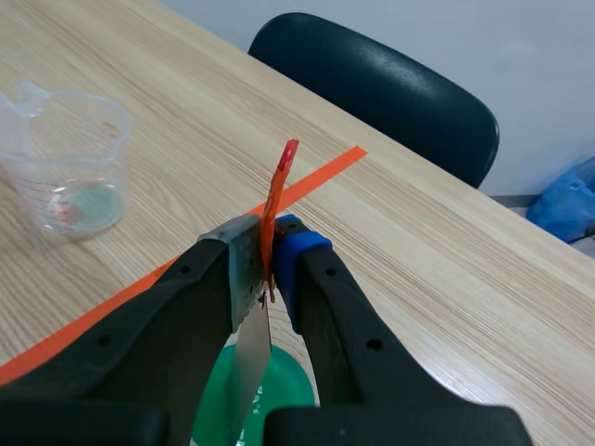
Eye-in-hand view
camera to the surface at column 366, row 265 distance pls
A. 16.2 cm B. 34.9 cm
B.
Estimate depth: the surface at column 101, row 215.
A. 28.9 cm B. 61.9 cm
A.
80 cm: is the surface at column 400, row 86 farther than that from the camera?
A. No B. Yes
A.
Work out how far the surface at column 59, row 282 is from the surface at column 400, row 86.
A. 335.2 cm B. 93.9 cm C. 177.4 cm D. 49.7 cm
D.
